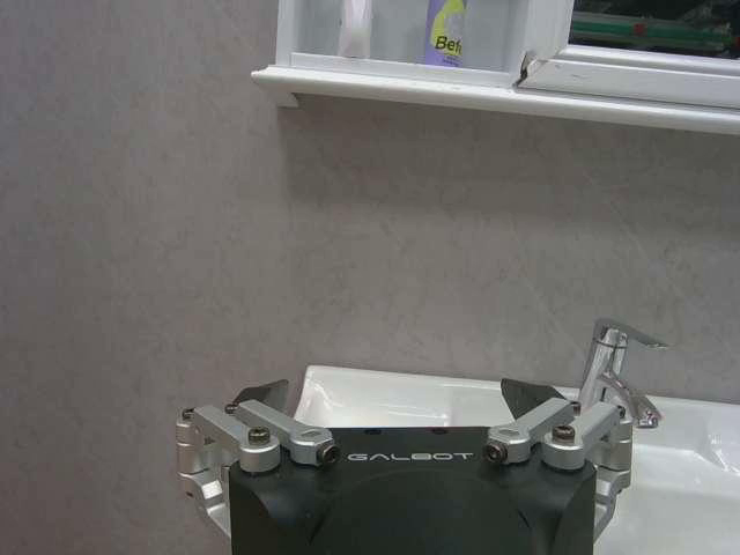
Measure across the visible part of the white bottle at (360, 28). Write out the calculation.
True span ~ 3.4 cm
Edge pixels: (341, 28), (371, 28)
Span in pixels = 371 - 341 = 30 px
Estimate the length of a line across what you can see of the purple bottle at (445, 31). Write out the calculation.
True span ~ 4.2 cm
Edge pixels: (427, 30), (463, 33)
Span in pixels = sqrt((463 - 427)**2 + (33 - 30)**2) = 36 px
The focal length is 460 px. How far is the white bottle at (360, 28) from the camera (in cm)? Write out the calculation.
Distance = focal length * true span / span in pixels = 460 * 3.4 / 30 = 52.1 cm
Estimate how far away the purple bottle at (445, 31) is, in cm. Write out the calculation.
Distance = focal length * true span / span in pixels = 460 * 4.2 / 36 = 53.7 cm
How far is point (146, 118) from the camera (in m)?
0.624
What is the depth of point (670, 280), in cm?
64.7
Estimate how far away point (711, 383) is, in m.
0.672
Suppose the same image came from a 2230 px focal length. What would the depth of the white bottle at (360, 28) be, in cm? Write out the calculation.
Distance = focal length * true span / span in pixels = 2230 * 3.4 / 30 = 252.7 cm
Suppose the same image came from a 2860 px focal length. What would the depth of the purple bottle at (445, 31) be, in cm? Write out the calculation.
Distance = focal length * true span / span in pixels = 2860 * 4.2 / 36 = 333.7 cm
